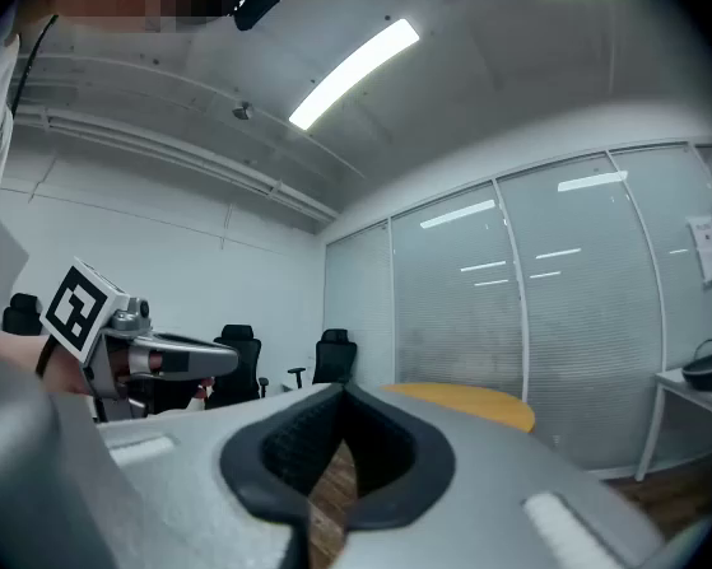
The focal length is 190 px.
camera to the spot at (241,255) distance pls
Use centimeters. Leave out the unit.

212.9

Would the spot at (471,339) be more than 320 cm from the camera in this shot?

no

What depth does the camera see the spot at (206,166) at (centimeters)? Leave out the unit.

151.0

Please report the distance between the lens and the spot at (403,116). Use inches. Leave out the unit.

80.0

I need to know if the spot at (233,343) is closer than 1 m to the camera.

no

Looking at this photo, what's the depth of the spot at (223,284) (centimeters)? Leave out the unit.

192.6

